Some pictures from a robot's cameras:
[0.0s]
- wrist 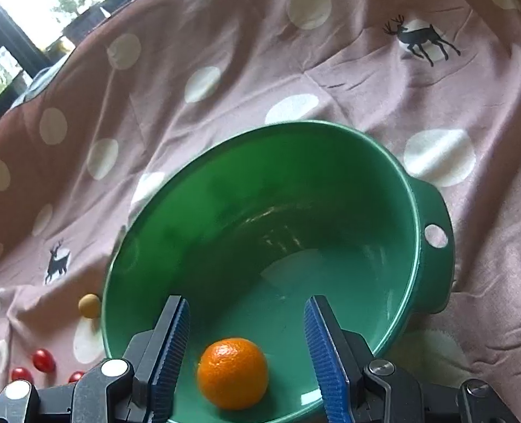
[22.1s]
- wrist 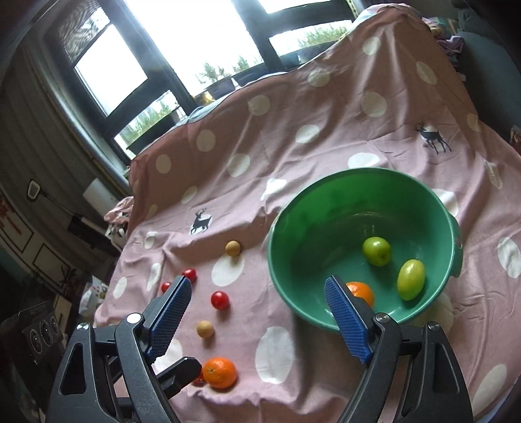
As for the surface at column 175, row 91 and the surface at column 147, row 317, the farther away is the surface at column 175, row 91.
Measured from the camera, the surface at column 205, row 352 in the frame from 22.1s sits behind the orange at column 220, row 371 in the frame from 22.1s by 6.0 cm.
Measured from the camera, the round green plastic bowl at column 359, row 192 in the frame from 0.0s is 22.2 cm away.
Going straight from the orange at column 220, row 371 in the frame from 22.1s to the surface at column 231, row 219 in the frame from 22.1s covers 29.2 cm.
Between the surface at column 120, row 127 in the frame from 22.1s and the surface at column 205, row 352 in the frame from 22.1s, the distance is 146.8 cm.
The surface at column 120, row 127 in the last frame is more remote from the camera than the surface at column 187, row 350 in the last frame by 77.9 cm.
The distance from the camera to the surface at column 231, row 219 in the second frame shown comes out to 41.1 cm.
